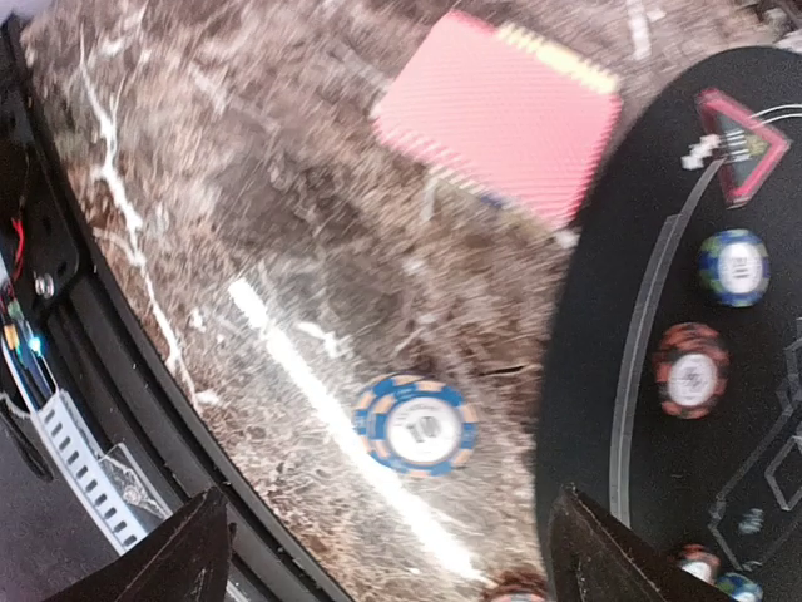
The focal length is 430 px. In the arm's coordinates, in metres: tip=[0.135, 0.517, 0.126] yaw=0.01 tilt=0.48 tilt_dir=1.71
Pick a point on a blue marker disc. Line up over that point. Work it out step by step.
Blue marker disc: pixel (733, 257)
Going straight down, the gripper lands at: (402, 441)
Offset right in the picture ≈ 0.170 m
Offset up in the picture ≈ 0.076 m
Picture right, in the arm's axes = (cos(yaw), sin(yaw)) = (cos(0.01), sin(0.01)) = (1.000, 0.010)
Picture up, in the arm's axes = (-sin(yaw), cos(yaw)) = (-0.010, 1.000)
Move = offset right × picture right + offset up × picture up = 0.170 × (1.000, 0.010) + 0.076 × (-0.010, 1.000) = (0.169, 0.078) m
Goal = tip + move = (0.135, 0.517) + (0.169, 0.078) = (0.304, 0.595) m
Distance to move = √(0.169² + 0.078²) = 0.186 m
Lined up before the move (within 0.02 m)? 0.186 ≥ 0.02, so no
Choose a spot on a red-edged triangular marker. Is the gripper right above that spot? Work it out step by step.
Red-edged triangular marker: pixel (733, 124)
Going straight down, the gripper lands at: (402, 441)
Offset right in the picture ≈ 0.194 m
Offset up in the picture ≈ 0.156 m
Picture right, in the arm's axes = (cos(yaw), sin(yaw)) = (cos(0.01), sin(0.01)) = (1.000, 0.010)
Picture up, in the arm's axes = (-sin(yaw), cos(yaw)) = (-0.010, 1.000)
Move = offset right × picture right + offset up × picture up = 0.194 × (1.000, 0.010) + 0.156 × (-0.010, 1.000) = (0.192, 0.158) m
Goal = tip + move = (0.135, 0.517) + (0.192, 0.158) = (0.327, 0.675) m
Distance to move = √(0.192² + 0.158²) = 0.249 m
Lined up (within 0.02 m)? 0.249 ≥ 0.02, so no
